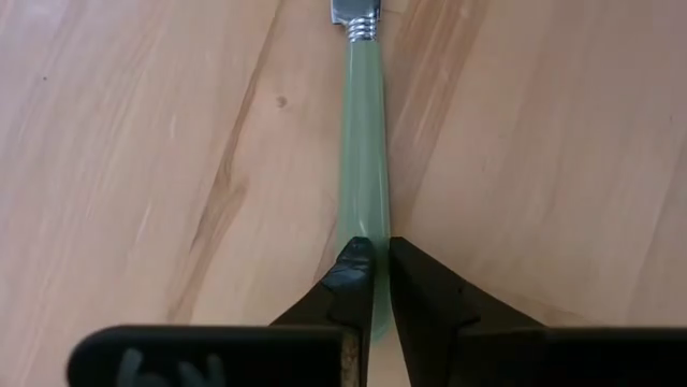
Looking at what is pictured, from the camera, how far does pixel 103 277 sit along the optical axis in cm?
11.8

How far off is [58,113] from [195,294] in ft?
0.283

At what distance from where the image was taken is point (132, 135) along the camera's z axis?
120mm

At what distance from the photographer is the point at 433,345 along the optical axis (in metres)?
0.068

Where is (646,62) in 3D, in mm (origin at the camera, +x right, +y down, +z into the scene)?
(78, -35, 89)

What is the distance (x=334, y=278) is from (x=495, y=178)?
51mm

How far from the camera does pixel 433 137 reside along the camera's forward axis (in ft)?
0.318

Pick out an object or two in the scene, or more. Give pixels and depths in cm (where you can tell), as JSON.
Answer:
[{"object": "green knife", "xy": [364, 161], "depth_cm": 9.8}, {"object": "silver blade", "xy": [355, 10]}]

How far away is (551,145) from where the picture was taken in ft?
0.299

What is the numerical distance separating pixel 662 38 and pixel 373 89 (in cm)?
7.6

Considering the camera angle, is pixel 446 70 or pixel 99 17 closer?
pixel 446 70

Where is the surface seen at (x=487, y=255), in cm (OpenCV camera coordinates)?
(3.8, 1.6, 9.2)

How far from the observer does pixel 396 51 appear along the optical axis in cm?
10.0

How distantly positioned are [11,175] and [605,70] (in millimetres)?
199

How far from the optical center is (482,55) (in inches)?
3.80

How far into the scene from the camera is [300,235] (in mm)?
102

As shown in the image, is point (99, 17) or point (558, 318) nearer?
point (558, 318)
